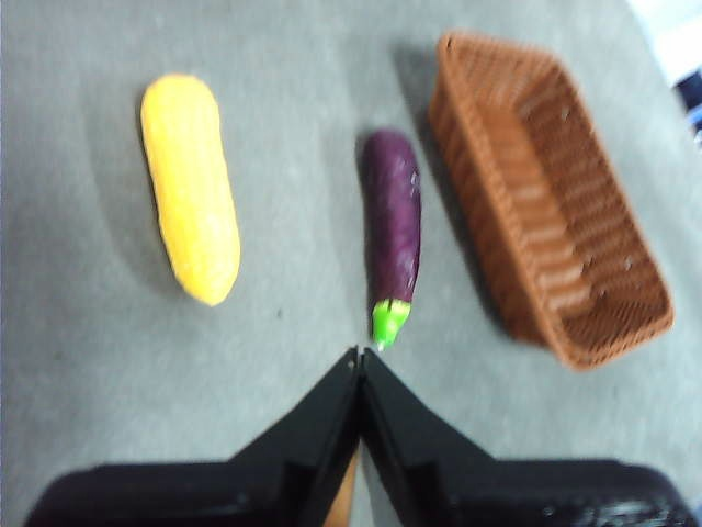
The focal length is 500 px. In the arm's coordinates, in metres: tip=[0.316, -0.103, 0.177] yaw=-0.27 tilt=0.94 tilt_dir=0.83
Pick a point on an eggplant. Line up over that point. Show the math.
Eggplant: at (392, 225)
Going straight down, the gripper lands at: (195, 433)
Gap right in the picture ≈ 0.108 m
Gap up in the picture ≈ 0.141 m
Picture right, in the arm's axes = (cos(yaw), sin(yaw)) = (cos(-0.27), sin(-0.27)) = (0.964, -0.267)
Picture up, in the arm's axes = (-sin(yaw), cos(yaw)) = (0.267, 0.964)
Move = gap right * picture right + gap up * picture up = 0.108 * (0.964, -0.267) + 0.141 * (0.267, 0.964) = (0.142, 0.107) m
Target = tip + move = (0.316, -0.103) + (0.142, 0.107) = (0.458, 0.004) m
Distance to move = sqrt(0.142^2 + 0.107^2) = 0.178 m
Lined up to begin with (within 0.02 m)? 0.178 >= 0.02, so no
